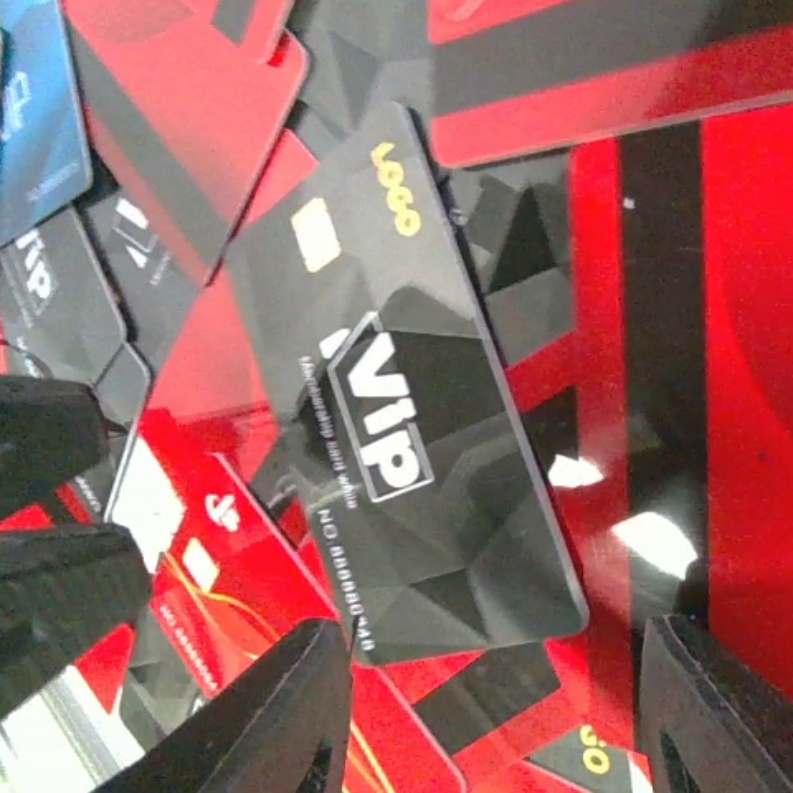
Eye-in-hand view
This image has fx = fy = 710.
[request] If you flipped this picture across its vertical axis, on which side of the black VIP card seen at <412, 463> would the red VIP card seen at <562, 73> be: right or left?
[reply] Left.
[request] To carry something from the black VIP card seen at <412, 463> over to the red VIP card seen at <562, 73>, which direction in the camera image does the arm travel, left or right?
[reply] Right.
